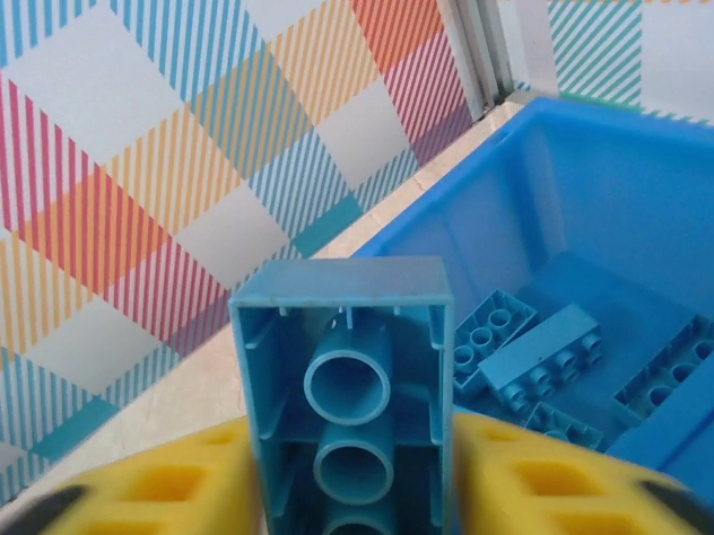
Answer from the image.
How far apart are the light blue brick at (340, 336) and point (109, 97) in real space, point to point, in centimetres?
36

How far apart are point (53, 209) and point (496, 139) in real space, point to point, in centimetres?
34

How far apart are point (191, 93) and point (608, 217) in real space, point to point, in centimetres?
33

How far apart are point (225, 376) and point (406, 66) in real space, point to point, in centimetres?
35

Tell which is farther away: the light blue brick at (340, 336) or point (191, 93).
point (191, 93)

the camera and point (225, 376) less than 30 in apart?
Yep

